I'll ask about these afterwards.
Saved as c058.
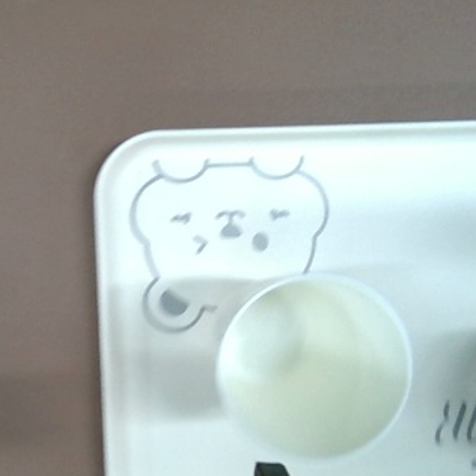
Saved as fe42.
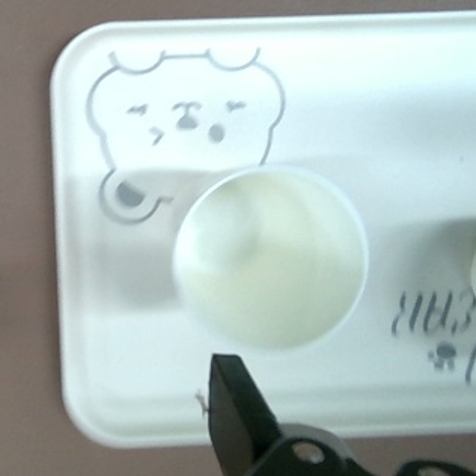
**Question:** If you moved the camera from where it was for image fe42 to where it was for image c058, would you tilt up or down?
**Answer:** up

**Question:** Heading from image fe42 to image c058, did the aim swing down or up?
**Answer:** up

